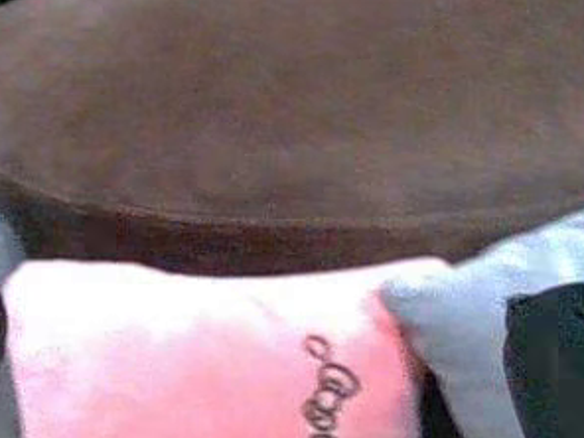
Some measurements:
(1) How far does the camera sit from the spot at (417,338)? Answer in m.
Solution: 0.407
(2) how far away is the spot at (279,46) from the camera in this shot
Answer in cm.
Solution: 48.5
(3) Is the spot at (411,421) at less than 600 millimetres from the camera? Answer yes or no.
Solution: yes
